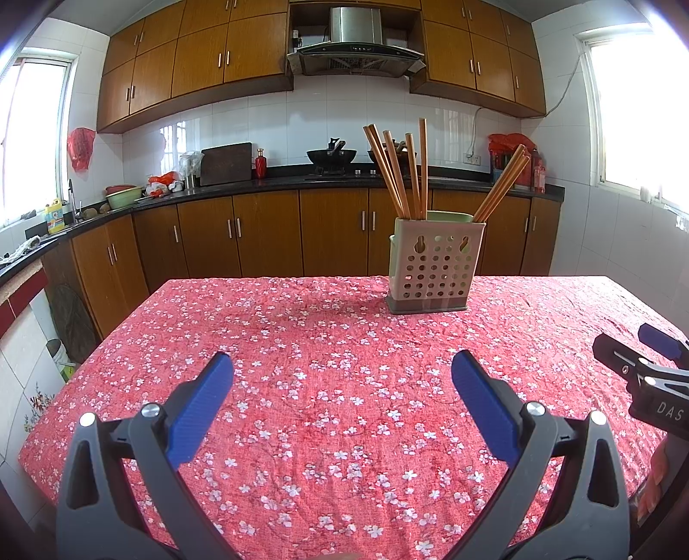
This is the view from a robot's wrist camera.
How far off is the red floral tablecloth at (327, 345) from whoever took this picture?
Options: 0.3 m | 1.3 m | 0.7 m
0.3 m
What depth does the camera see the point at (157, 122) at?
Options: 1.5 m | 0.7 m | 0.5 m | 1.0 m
1.5 m
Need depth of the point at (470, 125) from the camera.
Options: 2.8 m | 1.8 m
1.8 m
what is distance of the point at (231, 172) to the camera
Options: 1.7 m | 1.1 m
1.7 m
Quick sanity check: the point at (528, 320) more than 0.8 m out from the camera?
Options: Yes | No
No
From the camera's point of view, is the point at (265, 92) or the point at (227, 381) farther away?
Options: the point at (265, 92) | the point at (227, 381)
the point at (265, 92)
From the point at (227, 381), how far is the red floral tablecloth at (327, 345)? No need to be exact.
0.2 m.
